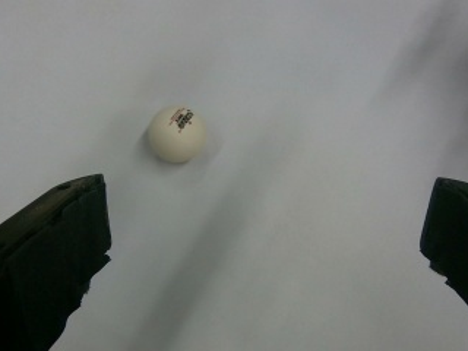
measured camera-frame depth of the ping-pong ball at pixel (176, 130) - 20.8 cm
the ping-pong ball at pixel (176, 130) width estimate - 3.8 cm
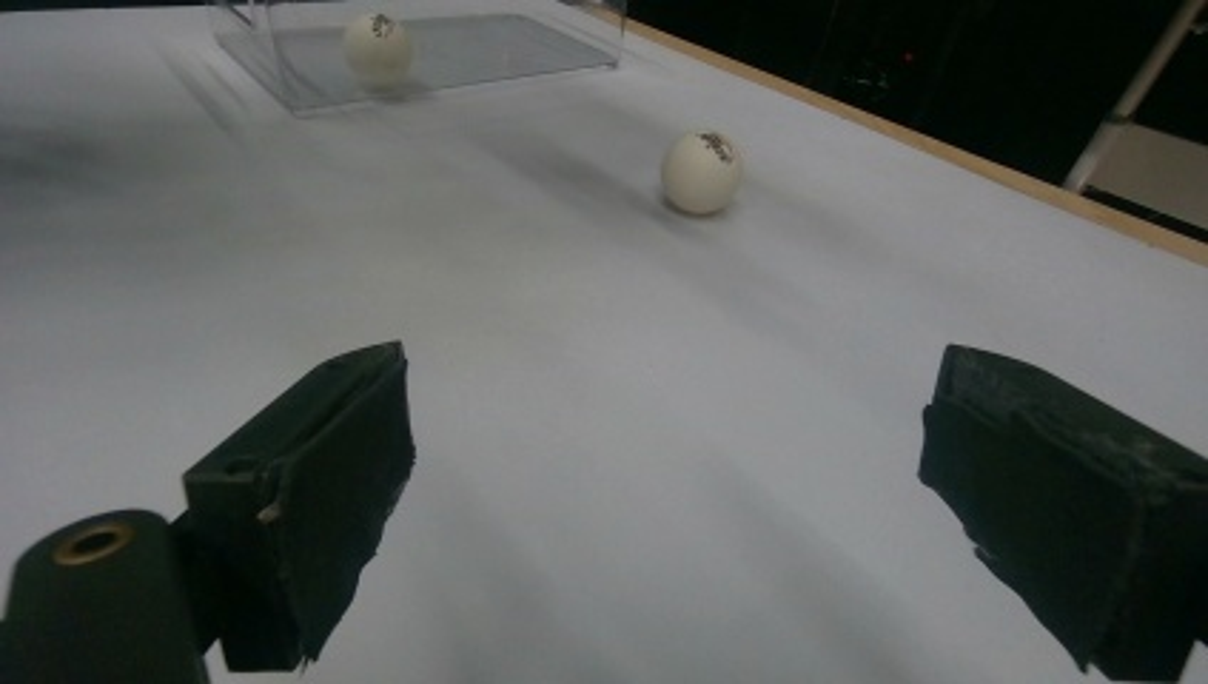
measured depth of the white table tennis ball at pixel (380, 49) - 36.4 cm
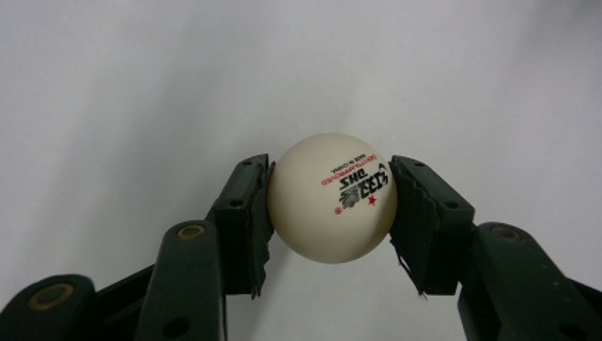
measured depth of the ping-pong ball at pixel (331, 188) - 7.0 cm
